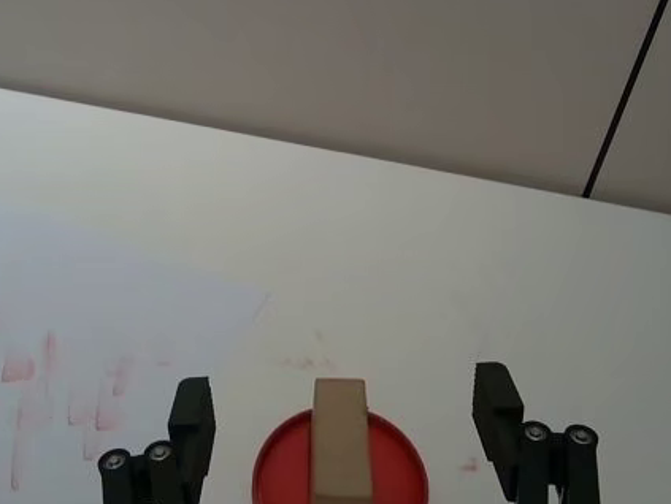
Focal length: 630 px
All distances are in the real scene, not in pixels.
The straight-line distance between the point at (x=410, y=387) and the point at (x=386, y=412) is 2 centimeters.
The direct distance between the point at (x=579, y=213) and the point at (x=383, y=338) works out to 17 centimeters.
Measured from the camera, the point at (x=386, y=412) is 29 centimeters away.
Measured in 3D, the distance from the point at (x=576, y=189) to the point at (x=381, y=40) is 17 centimeters.
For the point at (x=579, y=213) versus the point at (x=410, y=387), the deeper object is the point at (x=579, y=213).
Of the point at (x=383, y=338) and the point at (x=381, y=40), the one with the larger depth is the point at (x=381, y=40).
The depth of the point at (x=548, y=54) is 39 centimeters.
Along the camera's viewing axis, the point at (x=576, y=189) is 44 centimeters out.
